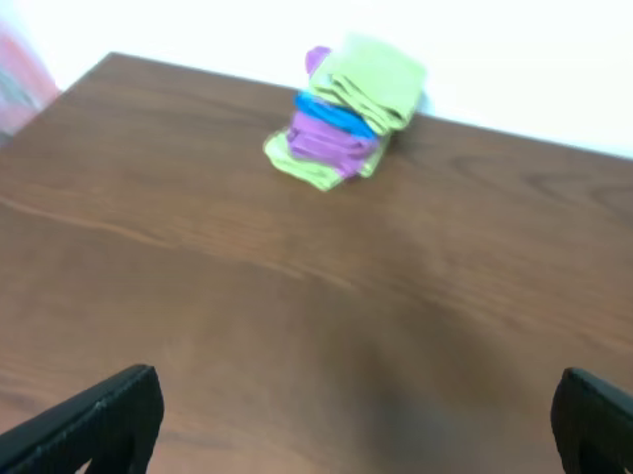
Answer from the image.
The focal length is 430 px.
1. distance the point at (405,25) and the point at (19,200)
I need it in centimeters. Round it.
56 centimeters
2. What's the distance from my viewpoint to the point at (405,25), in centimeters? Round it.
62 centimeters
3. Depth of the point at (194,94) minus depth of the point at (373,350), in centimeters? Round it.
26 centimeters
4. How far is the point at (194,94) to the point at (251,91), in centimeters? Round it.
9 centimeters
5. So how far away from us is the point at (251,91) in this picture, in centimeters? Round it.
71 centimeters
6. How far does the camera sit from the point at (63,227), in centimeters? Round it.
53 centimeters
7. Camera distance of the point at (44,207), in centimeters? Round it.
55 centimeters
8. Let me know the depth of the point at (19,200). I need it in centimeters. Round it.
55 centimeters
